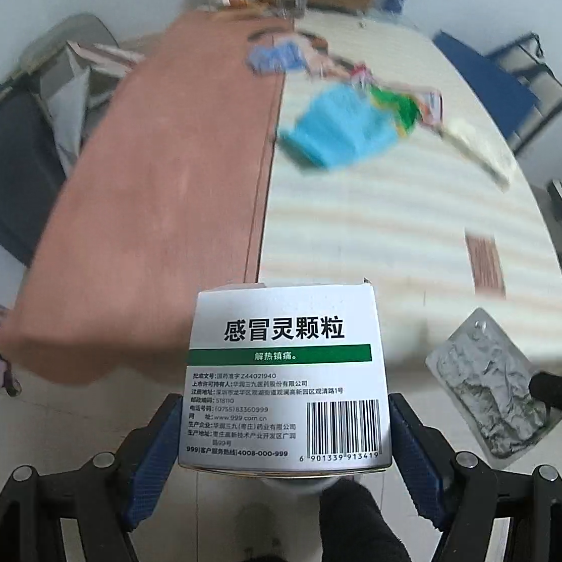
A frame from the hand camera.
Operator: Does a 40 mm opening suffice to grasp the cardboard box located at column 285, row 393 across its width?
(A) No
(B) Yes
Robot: (A) No
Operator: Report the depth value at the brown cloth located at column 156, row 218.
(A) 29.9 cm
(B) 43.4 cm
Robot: (A) 29.9 cm
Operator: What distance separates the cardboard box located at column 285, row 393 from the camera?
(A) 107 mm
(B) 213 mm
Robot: (A) 107 mm
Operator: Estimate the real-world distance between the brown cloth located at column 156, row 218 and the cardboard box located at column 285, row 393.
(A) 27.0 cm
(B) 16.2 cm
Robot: (A) 27.0 cm
